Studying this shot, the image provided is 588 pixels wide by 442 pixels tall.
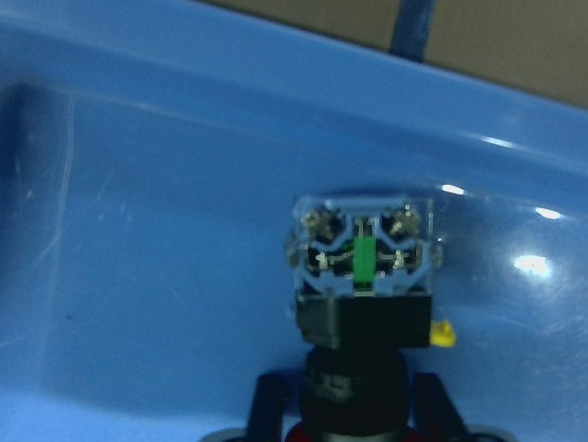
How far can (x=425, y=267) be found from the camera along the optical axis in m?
0.129

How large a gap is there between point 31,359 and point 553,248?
0.164 m

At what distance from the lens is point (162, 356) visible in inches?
6.01

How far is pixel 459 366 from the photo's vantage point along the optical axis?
158mm

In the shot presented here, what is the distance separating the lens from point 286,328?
0.153 m

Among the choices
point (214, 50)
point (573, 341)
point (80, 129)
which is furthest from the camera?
point (573, 341)

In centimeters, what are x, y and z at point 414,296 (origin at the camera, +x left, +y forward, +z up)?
(-3.2, 12.8, -2.0)

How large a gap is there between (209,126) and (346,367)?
7.6cm

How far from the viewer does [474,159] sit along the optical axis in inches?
5.13

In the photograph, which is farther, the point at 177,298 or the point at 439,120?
the point at 177,298

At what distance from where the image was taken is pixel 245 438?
11.7 cm

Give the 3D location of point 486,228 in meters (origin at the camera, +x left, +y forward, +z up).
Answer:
(-0.059, 0.149, -0.002)

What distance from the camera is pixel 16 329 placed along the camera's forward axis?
0.149 meters

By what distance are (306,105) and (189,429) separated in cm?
10.8

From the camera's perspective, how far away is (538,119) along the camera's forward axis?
125mm

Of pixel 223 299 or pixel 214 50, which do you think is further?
pixel 223 299

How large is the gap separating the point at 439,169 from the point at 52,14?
0.103 m

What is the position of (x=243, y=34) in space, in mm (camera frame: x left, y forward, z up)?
(12, 115, 44)

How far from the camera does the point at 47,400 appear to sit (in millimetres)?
154

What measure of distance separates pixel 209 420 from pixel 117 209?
7.3 centimetres

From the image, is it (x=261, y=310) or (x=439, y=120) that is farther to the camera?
(x=261, y=310)

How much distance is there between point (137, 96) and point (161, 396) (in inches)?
3.60

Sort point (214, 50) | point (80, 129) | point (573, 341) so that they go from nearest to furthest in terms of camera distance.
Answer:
point (214, 50) < point (80, 129) < point (573, 341)
